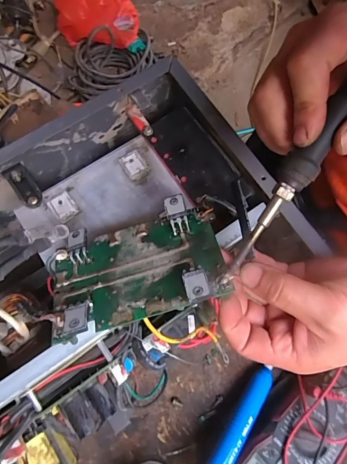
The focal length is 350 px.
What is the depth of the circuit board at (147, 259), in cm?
25.3
